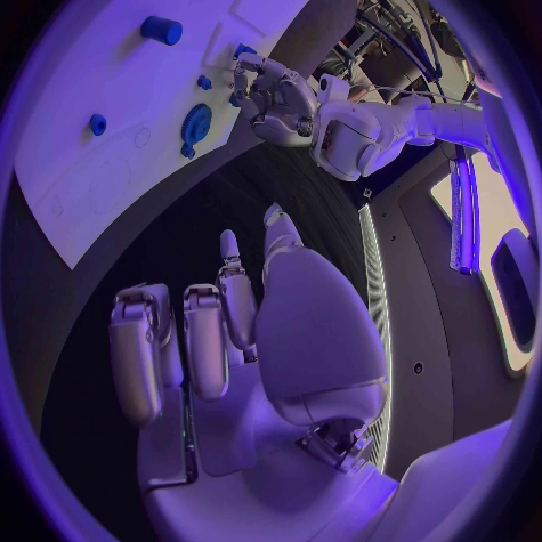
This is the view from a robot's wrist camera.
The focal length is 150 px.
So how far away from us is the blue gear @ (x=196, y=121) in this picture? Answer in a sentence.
In camera coordinates, the blue gear @ (x=196, y=121) has a depth of 173 mm.
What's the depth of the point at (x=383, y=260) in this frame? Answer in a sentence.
The distance from the camera to the point at (x=383, y=260) is 1583 mm.
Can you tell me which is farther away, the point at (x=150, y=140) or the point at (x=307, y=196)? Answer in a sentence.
For the point at (x=150, y=140) versus the point at (x=307, y=196), the deeper object is the point at (x=307, y=196).
